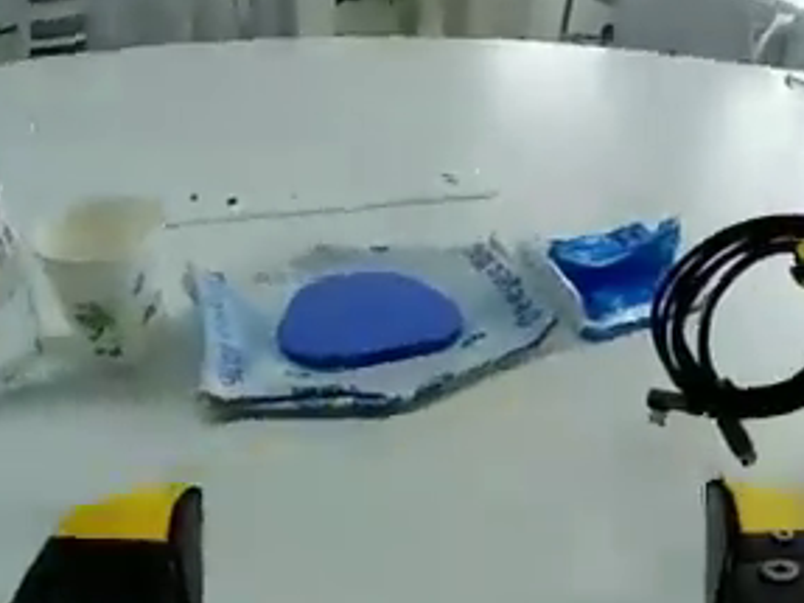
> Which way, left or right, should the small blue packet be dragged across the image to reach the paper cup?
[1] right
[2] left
2
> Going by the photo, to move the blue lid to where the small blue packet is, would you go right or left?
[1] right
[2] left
1
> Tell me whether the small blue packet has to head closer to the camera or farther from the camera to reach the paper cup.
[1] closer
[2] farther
1
